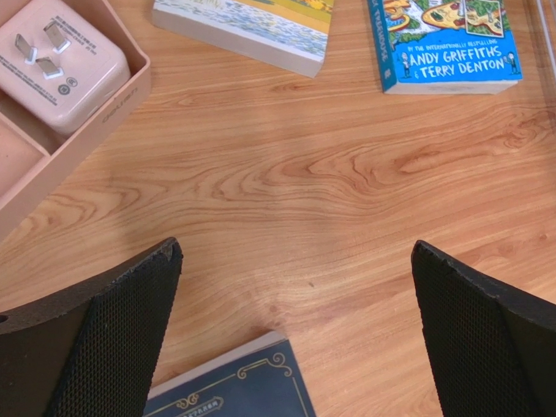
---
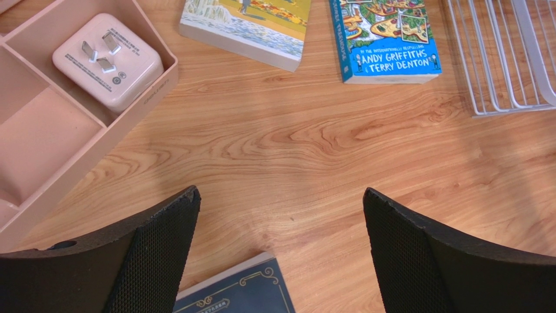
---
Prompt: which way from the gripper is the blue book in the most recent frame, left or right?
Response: right

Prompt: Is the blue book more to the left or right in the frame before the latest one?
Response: right

